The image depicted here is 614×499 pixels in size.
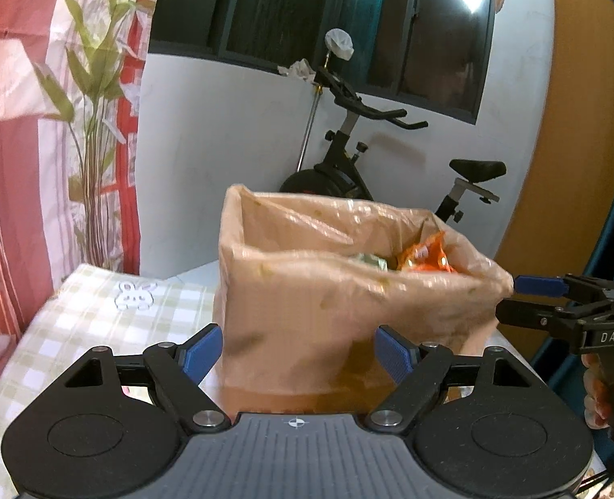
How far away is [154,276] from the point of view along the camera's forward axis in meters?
1.208

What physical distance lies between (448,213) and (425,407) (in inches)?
47.52

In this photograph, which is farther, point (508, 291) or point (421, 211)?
point (421, 211)

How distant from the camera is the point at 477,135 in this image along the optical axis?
3.841 ft

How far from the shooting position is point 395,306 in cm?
22.7

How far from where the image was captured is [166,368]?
78 millimetres

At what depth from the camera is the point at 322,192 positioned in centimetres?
142.7

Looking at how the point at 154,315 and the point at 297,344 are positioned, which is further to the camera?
the point at 154,315

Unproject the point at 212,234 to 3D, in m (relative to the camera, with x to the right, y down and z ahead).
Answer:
(-0.456, -0.074, 1.413)

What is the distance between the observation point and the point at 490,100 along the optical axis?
1087mm

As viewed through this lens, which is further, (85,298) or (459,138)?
(459,138)

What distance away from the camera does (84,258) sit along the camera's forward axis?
1.728ft

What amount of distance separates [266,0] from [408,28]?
0.787m

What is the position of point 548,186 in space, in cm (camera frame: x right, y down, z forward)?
(66.1, -17.6, 61.8)

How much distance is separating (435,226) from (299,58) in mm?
1567

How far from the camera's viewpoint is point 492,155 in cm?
114.8

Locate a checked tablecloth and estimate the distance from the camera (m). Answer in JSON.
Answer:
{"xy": [80, 316], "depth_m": 0.371}

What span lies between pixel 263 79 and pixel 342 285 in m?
1.372
